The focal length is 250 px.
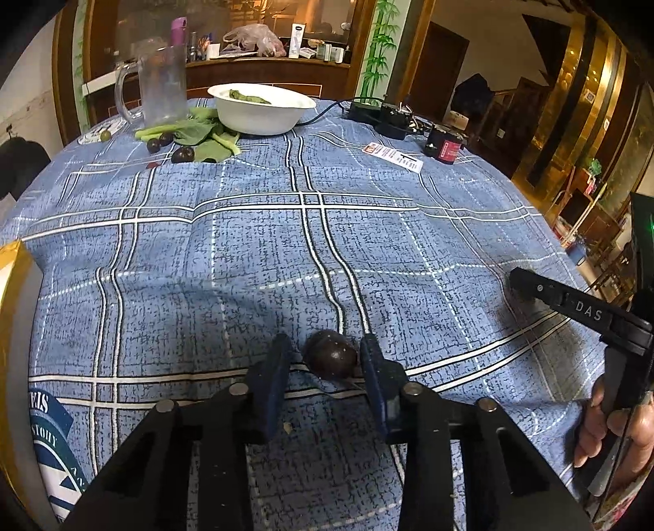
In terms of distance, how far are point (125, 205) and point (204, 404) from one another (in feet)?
0.623

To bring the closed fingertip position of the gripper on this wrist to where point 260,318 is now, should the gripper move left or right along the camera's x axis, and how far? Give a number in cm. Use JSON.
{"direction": "left", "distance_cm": 3.5}

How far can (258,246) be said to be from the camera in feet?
0.542

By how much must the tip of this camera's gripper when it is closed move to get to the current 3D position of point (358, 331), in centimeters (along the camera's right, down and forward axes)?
(1.9, -0.3, 0.7)

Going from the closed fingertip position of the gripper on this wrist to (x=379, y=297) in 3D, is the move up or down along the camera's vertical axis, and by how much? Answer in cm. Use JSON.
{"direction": "up", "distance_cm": 2.0}

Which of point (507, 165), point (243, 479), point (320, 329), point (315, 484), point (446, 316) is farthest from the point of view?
point (507, 165)

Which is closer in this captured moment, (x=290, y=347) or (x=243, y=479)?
(x=243, y=479)

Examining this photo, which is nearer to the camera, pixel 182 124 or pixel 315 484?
pixel 315 484

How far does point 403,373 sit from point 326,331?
0.049 meters

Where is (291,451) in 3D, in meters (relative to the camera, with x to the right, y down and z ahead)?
(-0.016, 0.080, 0.093)

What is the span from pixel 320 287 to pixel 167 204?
14.6 cm

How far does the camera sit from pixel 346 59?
729mm

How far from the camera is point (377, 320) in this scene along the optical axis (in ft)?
0.470

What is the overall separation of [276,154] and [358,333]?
8.52 inches

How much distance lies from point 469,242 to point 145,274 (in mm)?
270

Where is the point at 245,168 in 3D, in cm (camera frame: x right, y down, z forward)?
(-7.9, -10.4, 22.1)

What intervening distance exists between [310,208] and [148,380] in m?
0.169

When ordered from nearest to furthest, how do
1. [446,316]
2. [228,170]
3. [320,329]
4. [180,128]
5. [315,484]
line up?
[315,484]
[320,329]
[446,316]
[228,170]
[180,128]

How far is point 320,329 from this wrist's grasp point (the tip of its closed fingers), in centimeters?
0.7

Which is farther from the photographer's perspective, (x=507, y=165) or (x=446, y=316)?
(x=507, y=165)

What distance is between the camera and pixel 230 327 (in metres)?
0.126

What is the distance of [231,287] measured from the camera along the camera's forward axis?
141 millimetres

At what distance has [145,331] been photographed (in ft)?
0.370

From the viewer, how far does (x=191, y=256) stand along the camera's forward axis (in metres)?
0.150

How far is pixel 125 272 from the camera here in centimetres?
12.3

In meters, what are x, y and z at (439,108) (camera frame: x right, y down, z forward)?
(2.048, -3.015, 3.463)

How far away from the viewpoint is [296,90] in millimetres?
797
